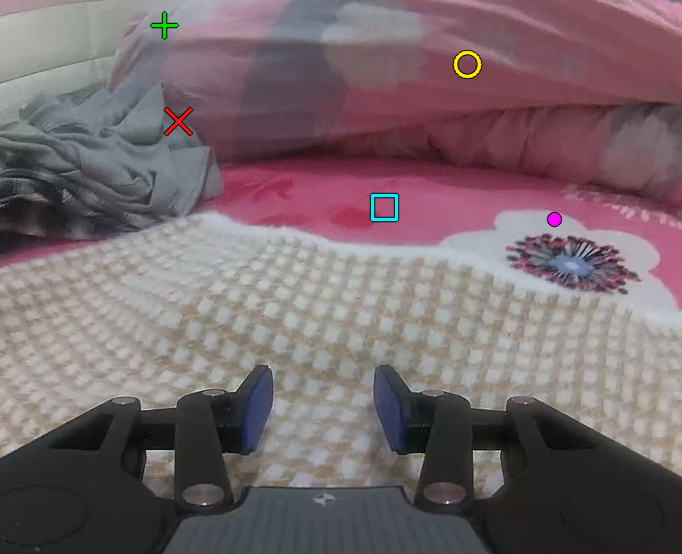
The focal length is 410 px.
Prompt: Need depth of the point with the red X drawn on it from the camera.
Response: 554 millimeters

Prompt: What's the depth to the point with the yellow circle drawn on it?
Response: 424 millimeters

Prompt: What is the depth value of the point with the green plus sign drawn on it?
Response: 547 millimeters

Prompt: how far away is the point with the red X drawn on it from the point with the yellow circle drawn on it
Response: 415 millimeters

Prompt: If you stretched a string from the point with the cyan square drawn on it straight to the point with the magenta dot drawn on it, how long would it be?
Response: 201 millimeters

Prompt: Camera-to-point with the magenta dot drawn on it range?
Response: 429 millimeters

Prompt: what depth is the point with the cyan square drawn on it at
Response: 458 millimeters

